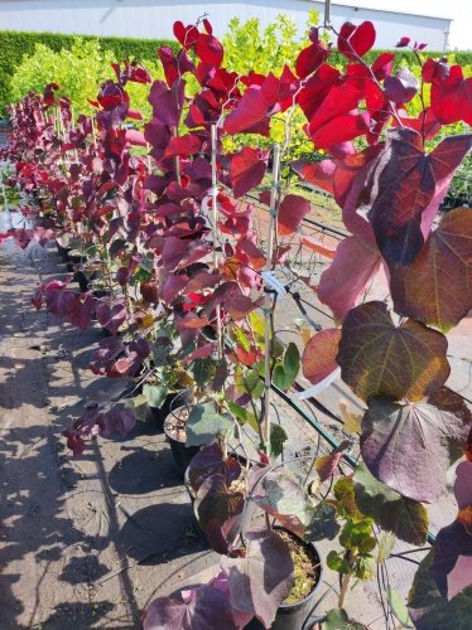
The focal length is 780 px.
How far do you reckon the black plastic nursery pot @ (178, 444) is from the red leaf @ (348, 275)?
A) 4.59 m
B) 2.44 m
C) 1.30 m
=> C
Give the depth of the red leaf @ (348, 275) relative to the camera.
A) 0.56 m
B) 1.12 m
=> B
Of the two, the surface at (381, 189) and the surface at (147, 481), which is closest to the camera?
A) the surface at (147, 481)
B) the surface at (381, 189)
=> B
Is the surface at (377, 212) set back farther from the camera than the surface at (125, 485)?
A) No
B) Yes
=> A
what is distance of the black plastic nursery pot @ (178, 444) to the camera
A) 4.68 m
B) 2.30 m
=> B
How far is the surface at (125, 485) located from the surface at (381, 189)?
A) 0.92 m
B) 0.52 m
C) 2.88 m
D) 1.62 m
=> D
